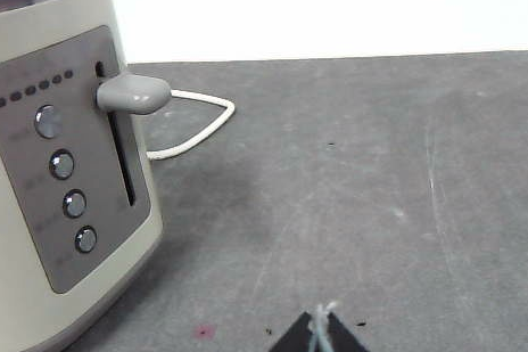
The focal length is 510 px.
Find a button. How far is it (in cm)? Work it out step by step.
Location: (48, 119)
Opposite edges: (48, 105), (48, 138)
Size in pixels = 138 - 105 = 33 px
True size ≈ 1.4 cm
Distance from the camera = focal length · true size / size in pixels = 510 · 1.4 / 33 = 21.6 cm
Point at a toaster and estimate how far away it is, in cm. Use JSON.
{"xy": [58, 213], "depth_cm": 23.5}
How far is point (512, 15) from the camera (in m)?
0.703
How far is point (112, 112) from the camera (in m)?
0.256
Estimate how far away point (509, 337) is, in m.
0.278
